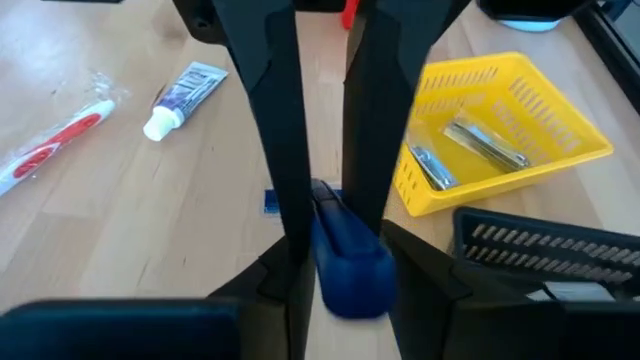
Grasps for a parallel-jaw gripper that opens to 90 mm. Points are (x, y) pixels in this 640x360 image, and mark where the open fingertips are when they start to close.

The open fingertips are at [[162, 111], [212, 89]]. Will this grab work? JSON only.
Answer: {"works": false, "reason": "too_narrow"}

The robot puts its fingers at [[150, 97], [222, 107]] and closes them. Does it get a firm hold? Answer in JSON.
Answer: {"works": true}

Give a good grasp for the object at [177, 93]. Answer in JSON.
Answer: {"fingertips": [[161, 84], [208, 120]]}

